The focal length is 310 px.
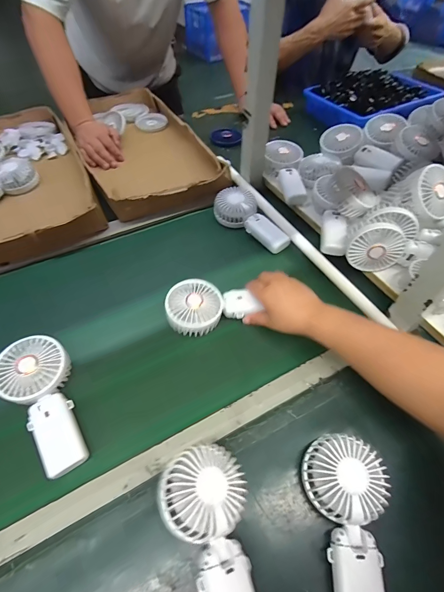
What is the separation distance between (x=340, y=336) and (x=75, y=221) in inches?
19.86

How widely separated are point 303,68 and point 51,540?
1458 millimetres

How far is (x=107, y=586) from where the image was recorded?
311 mm

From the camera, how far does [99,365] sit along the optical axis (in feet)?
1.66

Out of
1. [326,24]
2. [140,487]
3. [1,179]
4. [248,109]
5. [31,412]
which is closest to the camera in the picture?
[140,487]

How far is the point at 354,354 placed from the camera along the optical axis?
392 millimetres

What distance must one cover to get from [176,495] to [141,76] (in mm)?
1191

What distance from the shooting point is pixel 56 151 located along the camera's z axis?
30.67 inches

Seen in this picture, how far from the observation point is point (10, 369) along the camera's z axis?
418 millimetres

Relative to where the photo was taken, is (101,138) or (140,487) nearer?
(140,487)

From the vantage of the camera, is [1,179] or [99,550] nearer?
[99,550]

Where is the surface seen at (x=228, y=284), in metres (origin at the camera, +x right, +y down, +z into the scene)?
(0.012, -0.021, 0.579)

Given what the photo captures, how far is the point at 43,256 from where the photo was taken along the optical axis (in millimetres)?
586

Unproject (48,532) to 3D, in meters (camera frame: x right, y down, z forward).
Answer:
(-0.187, 0.255, 0.334)

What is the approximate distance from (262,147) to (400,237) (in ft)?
1.07

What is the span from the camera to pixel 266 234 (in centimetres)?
60.6

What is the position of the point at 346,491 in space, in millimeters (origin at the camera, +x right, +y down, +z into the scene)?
(130, 203, 323)

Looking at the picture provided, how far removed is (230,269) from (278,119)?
0.58 meters

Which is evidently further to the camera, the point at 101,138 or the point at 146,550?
the point at 101,138

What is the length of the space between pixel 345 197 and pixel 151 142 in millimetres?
547

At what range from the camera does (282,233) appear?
0.60 m

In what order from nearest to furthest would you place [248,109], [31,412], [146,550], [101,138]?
[146,550] → [31,412] → [248,109] → [101,138]

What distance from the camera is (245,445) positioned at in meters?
0.39
